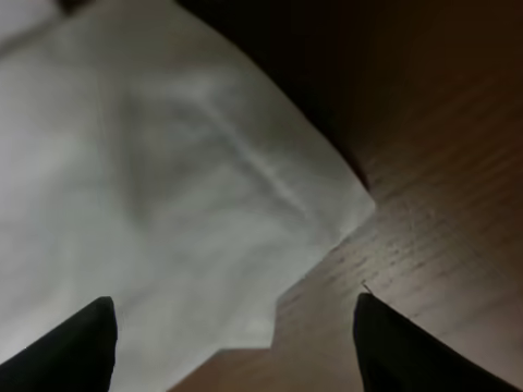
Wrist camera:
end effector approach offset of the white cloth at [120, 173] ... 4.7 centimetres.
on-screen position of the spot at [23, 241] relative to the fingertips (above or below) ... Above.
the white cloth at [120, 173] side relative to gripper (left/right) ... Left.
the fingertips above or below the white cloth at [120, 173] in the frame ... Below.
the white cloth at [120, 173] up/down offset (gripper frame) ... Up: 2.5 centimetres.
